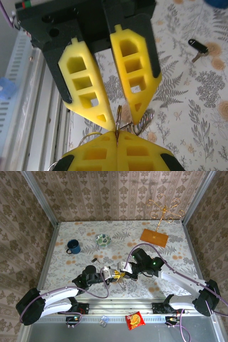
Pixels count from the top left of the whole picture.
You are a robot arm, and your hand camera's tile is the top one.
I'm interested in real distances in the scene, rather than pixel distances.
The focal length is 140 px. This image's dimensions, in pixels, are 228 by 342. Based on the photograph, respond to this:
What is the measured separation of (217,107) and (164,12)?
269mm

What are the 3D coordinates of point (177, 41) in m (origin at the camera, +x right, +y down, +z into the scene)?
(0.152, -0.107, 0.335)

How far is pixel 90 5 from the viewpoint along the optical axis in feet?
0.279

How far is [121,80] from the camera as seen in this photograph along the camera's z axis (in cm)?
8.9

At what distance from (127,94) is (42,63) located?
11.47 inches

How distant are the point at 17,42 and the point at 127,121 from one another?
1.073ft

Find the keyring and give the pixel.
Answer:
[118, 113]

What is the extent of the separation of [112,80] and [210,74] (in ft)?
0.699

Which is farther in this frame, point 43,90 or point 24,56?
point 24,56

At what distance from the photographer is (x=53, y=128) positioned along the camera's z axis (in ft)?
0.861

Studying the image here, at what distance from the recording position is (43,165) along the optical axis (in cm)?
23.8

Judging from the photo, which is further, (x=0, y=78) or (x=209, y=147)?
(x=0, y=78)

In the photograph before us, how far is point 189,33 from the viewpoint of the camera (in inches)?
13.51

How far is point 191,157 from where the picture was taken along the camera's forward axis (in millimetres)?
237

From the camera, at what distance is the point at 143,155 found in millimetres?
72

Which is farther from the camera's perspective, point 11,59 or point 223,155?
point 11,59

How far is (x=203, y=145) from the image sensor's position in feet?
0.802

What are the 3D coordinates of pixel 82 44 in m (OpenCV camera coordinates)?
(-0.020, -0.025, 0.086)
